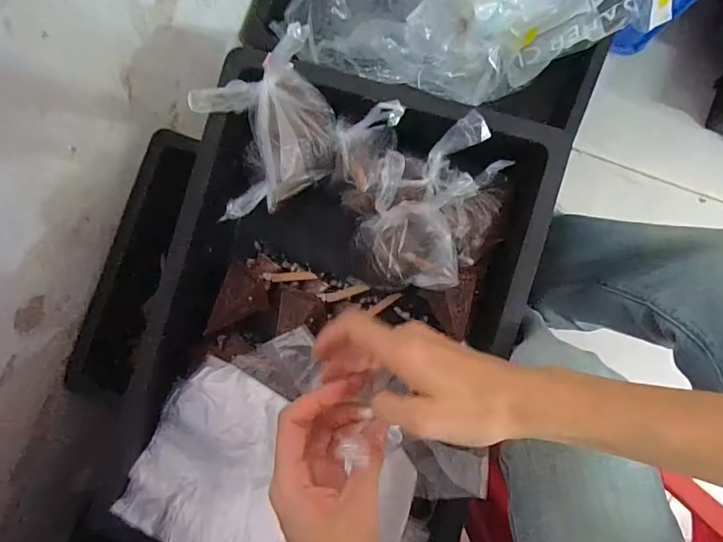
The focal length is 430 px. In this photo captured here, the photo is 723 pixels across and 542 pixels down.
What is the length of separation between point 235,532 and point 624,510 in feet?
0.985

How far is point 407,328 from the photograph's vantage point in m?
0.267

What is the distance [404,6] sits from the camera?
1.718 ft

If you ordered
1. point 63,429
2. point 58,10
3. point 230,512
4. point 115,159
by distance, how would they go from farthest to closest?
point 63,429 → point 115,159 → point 230,512 → point 58,10

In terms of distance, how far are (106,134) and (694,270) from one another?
1.832 feet

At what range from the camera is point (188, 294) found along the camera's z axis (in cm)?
40.0

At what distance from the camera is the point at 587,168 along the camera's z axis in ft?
2.615

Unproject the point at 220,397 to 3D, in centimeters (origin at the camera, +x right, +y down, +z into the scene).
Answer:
(-13.0, 11.6, 39.8)

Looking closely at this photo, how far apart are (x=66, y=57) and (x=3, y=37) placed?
0.053m

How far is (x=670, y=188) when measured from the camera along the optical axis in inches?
30.55

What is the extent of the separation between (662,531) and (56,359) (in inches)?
22.09

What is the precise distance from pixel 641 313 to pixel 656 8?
1.133 feet

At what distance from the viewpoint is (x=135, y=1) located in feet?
1.269

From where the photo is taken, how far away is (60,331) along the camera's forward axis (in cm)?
45.1

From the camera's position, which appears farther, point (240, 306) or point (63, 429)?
point (63, 429)

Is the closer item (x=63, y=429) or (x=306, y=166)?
(x=306, y=166)

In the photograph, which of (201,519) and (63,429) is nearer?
(201,519)

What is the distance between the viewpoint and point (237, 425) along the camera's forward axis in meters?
0.396

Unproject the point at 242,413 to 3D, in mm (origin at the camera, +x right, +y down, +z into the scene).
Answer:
(-109, 132, 398)

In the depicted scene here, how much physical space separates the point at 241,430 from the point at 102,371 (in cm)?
23.9

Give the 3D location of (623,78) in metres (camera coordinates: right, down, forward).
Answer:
(0.463, -0.341, 0.764)

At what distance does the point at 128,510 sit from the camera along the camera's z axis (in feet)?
1.250

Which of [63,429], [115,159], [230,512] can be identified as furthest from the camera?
[63,429]
